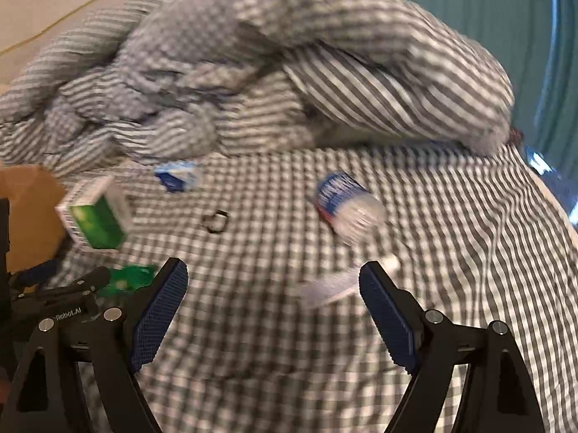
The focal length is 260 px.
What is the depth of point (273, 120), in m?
0.42
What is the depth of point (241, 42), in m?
0.34
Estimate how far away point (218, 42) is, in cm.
34.7
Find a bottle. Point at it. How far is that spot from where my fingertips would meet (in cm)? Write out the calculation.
Where the fingertips would meet: at (276, 263), depth ≈ 12.9 cm
Bottle: at (345, 203), depth ≈ 28.7 cm
Ahead = object depth - fingertip depth = 28.7 - 12.9 = 15.8 cm
Right of the fingertips ≈ 7.9 cm
Down from the fingertips ≈ -2.4 cm
Distance = √(ahead² + right² + down²) = √(15.8² + 7.9² + (-2.4)²) = 17.8 cm
